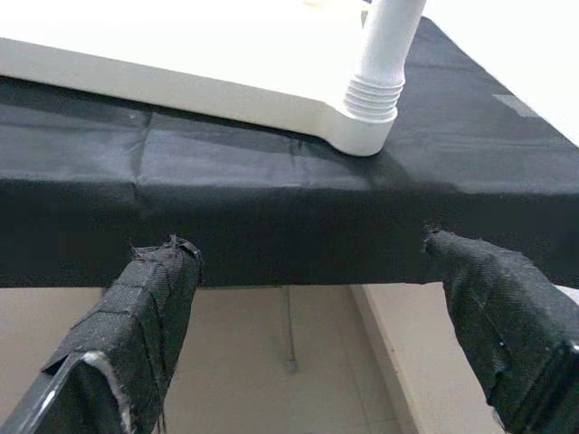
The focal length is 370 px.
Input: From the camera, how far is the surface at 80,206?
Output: 226 mm.
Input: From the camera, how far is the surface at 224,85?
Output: 278 mm.
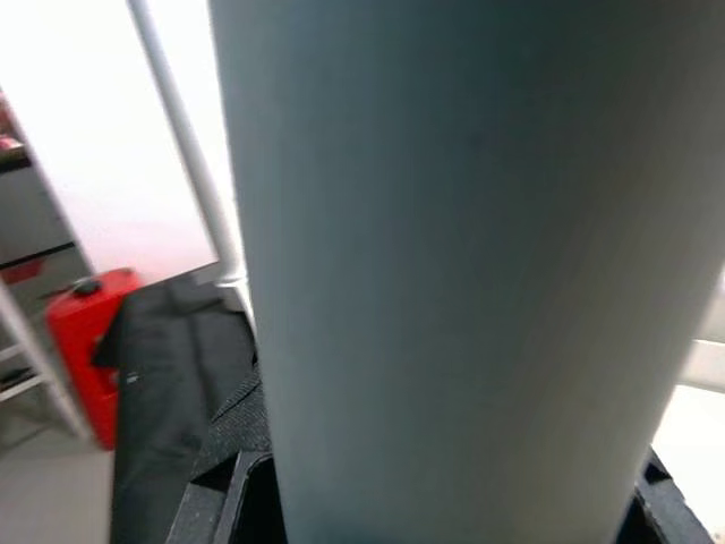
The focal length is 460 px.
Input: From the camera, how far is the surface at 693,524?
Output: 61 mm.
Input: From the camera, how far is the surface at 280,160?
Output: 44 mm.
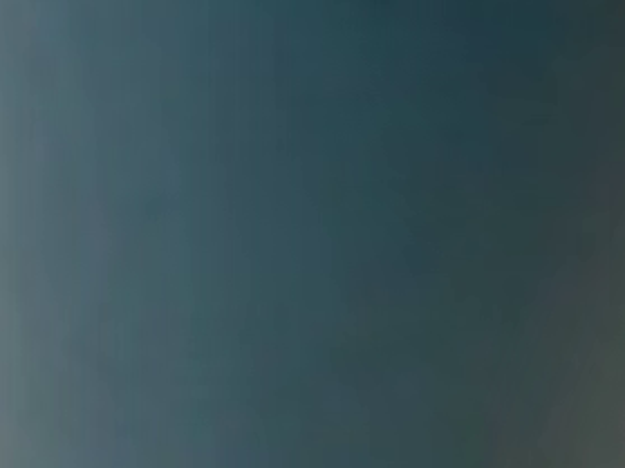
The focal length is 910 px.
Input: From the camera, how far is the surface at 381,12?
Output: 40 mm.
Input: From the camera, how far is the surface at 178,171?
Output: 43 mm.
